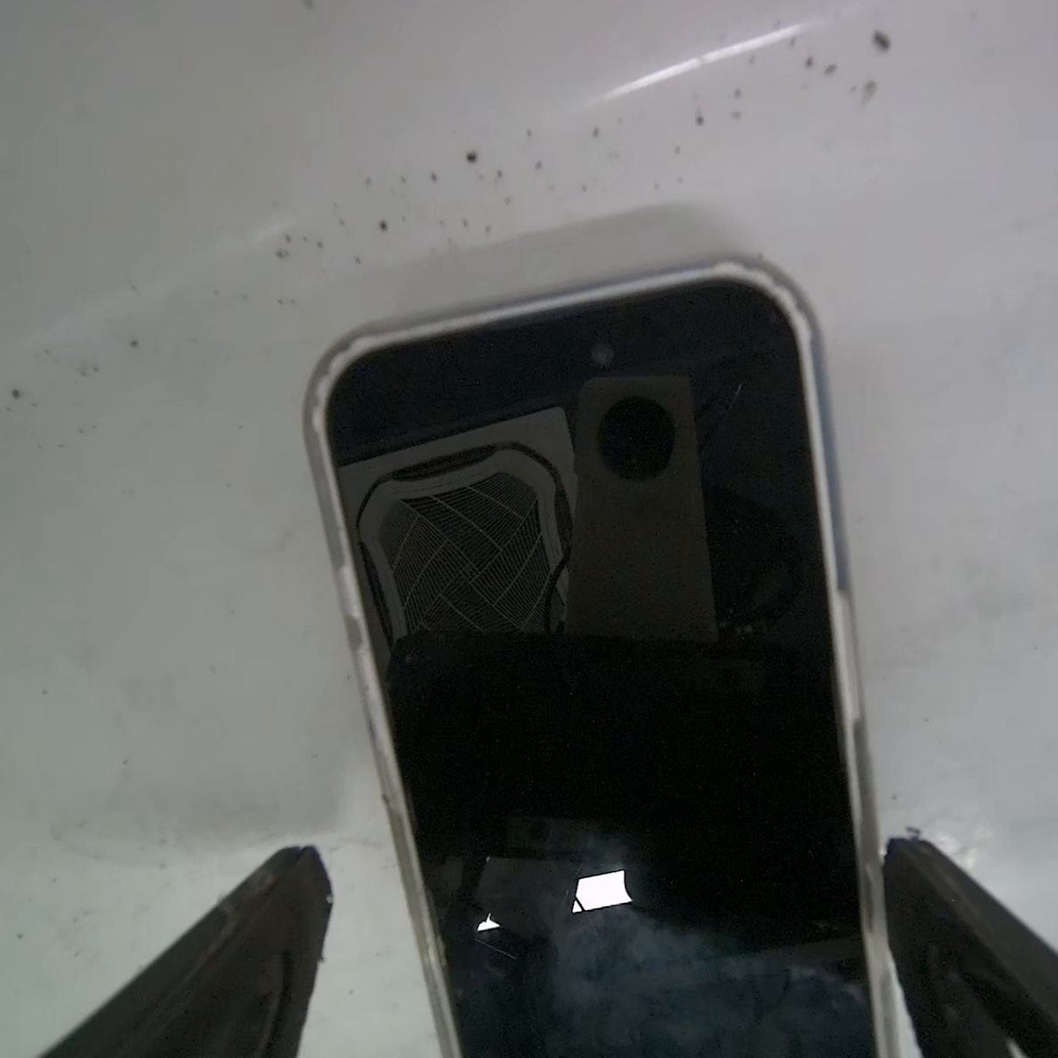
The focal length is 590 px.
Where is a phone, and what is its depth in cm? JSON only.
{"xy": [575, 475], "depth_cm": 9.2}
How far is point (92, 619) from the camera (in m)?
0.103
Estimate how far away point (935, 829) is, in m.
0.099
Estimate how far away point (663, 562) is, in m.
0.093
